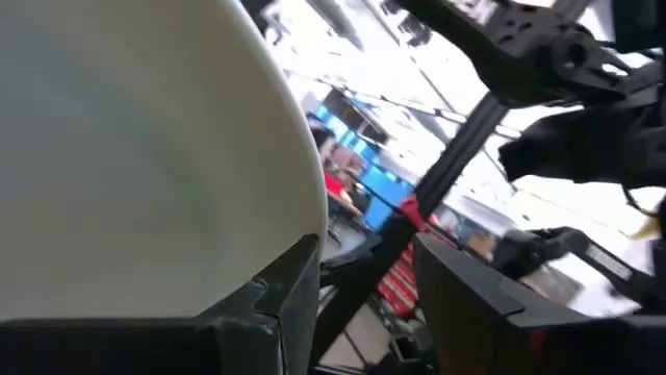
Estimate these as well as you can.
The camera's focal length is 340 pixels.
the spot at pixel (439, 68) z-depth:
393.1 cm
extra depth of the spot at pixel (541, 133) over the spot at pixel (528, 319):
21.8 cm
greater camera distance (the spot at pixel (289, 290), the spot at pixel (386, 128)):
the spot at pixel (386, 128)
